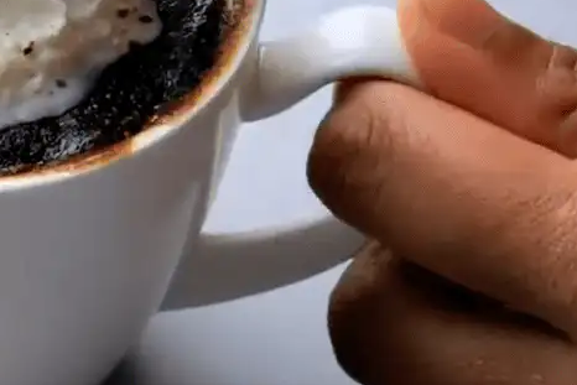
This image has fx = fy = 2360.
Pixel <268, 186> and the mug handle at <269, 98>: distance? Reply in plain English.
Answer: approx 7.4 cm
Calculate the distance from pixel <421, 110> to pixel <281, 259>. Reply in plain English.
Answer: It's about 3.7 cm.
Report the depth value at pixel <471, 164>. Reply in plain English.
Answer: Its depth is about 30.0 cm.
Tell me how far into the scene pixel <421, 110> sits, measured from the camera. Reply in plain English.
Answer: I'd say 30.4 cm.
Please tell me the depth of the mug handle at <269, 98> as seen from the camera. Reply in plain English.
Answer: About 31.4 cm.
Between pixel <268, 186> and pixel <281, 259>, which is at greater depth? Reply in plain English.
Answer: Pixel <268, 186> sits farther back.
